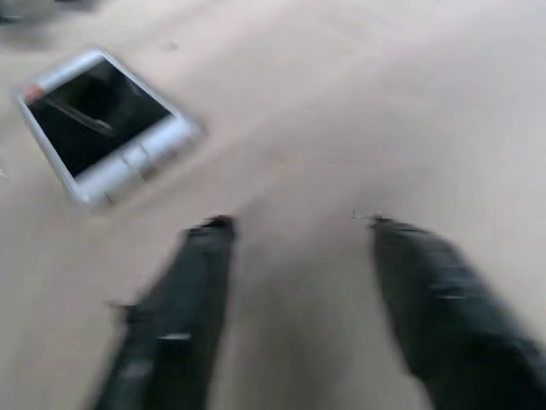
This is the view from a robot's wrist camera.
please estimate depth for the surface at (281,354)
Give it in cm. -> 7.7 centimetres
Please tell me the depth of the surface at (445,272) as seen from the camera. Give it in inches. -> 2.6 inches
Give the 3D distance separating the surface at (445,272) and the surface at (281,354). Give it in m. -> 0.040 metres
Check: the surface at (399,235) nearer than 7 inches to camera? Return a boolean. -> true
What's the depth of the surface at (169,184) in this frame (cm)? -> 14.3 centimetres
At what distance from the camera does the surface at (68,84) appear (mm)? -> 196 millimetres
